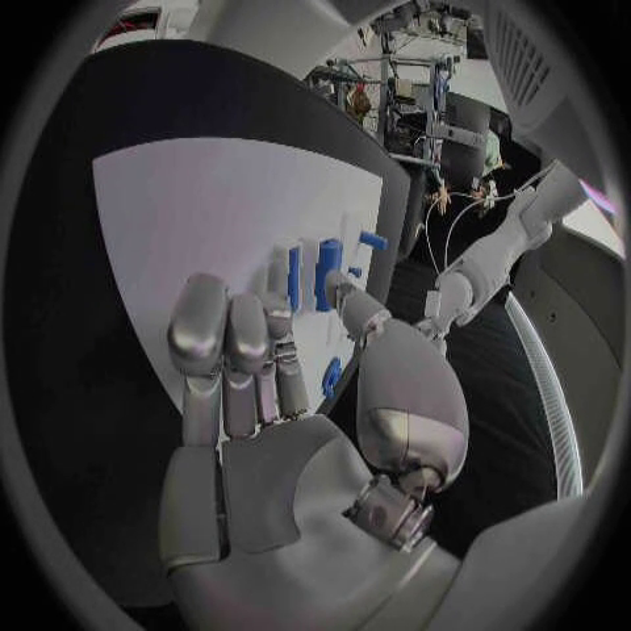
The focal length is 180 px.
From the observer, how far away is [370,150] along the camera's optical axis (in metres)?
0.224

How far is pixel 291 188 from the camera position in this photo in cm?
13.8

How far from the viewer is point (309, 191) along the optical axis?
156mm

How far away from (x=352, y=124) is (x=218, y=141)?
0.574 ft

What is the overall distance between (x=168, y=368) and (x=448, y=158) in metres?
1.462

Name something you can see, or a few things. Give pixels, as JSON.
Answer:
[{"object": "long blue block", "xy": [324, 270]}]

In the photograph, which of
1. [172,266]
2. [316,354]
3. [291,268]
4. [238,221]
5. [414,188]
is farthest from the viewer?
[414,188]

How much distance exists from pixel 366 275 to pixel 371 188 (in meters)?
0.155

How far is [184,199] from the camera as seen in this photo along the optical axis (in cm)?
7.8

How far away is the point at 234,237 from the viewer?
0.114m

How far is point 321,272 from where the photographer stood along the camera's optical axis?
176 millimetres

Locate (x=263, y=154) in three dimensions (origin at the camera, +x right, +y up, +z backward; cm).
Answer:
(-3.4, 9.3, -10.6)

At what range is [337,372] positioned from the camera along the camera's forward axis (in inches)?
14.87

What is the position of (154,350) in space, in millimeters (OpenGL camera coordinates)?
(-101, -18, -88)

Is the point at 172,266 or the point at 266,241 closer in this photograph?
the point at 172,266

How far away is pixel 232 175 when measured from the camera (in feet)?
0.312

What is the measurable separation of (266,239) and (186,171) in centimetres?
7.5

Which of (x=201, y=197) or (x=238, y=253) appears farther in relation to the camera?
(x=238, y=253)
